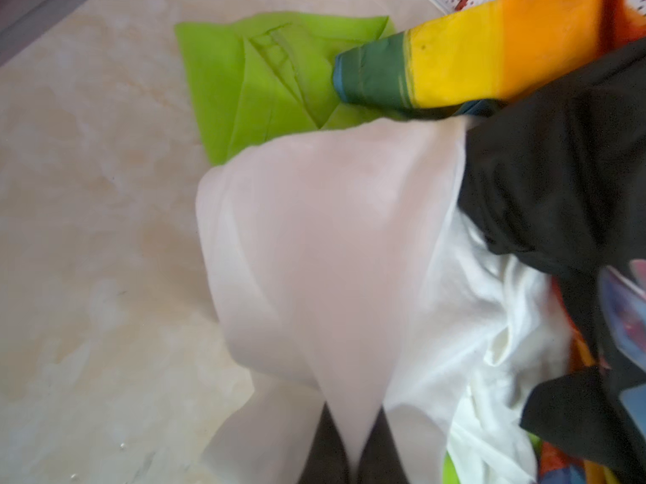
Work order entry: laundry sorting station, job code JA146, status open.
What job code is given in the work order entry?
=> JA146
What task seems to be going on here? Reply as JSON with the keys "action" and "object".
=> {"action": "picking up or moving", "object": "white cloth"}
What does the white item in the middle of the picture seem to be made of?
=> Thin, soft fabric
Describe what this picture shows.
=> A dark gripper pinches a white piece of cloth beside a pile of colourful and black fabric items on a pale, marbled surface.
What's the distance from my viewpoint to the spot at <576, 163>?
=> 12.9 centimetres
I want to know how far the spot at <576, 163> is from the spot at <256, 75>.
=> 19.9 centimetres
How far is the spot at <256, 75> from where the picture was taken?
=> 20.0 centimetres
